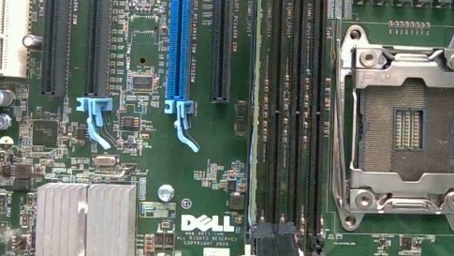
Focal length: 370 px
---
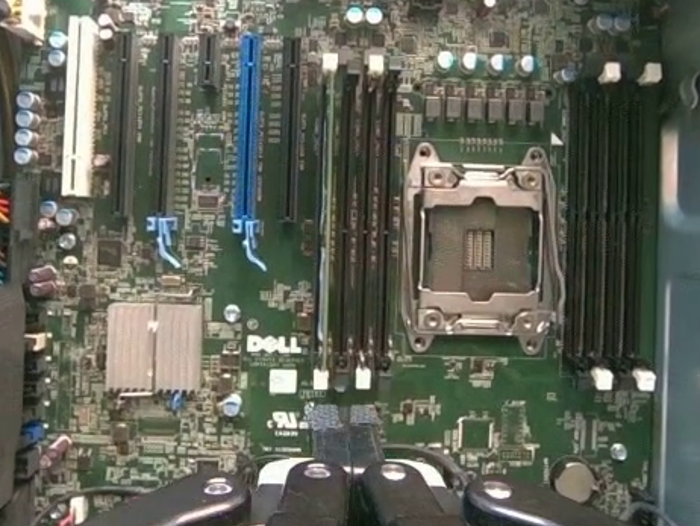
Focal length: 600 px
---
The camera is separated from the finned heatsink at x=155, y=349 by 28.8cm.
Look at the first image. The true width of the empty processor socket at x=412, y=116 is 4.6cm.
